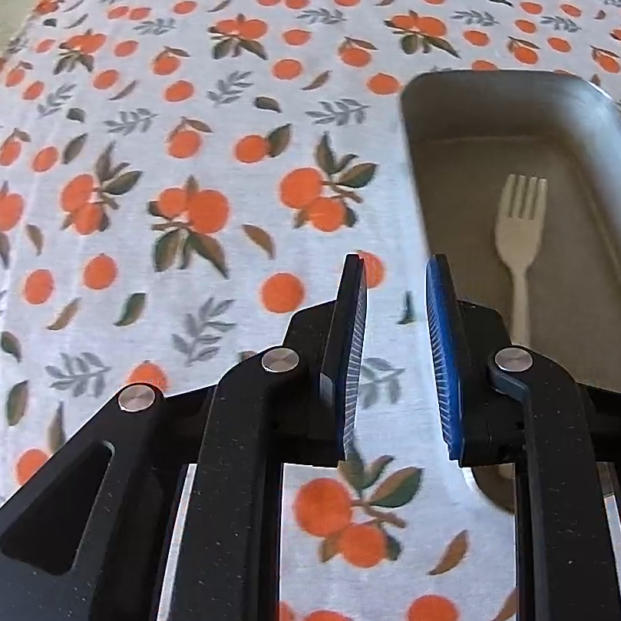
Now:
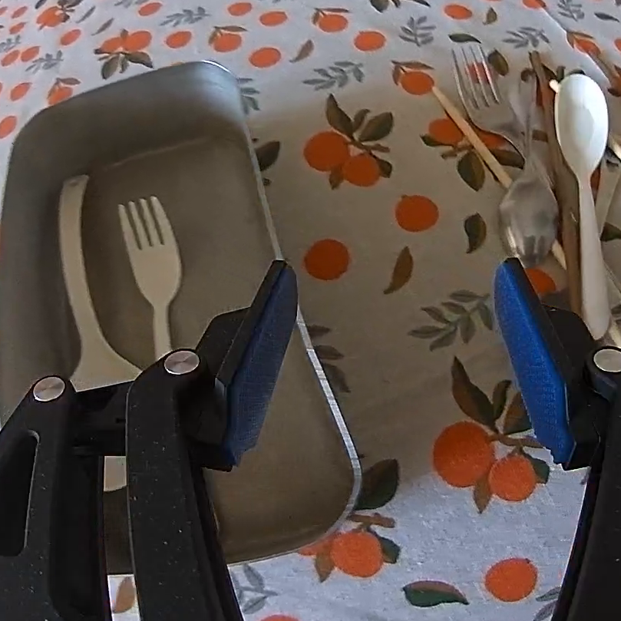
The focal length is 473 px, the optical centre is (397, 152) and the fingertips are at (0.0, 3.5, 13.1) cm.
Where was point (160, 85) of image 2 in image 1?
[535, 87]
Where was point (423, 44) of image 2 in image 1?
out of view
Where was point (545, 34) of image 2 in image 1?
out of view
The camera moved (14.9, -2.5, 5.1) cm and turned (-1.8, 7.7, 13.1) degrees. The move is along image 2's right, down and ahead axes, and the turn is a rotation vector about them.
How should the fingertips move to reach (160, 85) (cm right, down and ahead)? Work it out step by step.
Same point in image 1: (535, 87)
Lens distortion: too large to triangulate
Estimated depth: about 21.3 cm
Right of the camera: about -11.8 cm
Down from the camera: about -3.3 cm
Offset = (right, down, depth) - fingertips = (-11.8, -3.3, 21.3) - (0.0, 3.5, 13.1) = (-11.8, -6.8, 8.2) cm
Between the fingers? no
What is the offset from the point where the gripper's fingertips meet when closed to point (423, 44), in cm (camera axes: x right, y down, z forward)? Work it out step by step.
Same point in image 1: out of view, so can't triangulate
Estimated depth: about 31.3 cm
Right of the camera: about 1.7 cm
Down from the camera: about -7.3 cm
Offset = (right, down, depth) - fingertips = (1.7, -7.3, 31.3) - (0.0, 3.5, 13.1) = (1.7, -10.8, 18.2) cm
Between the fingers? no
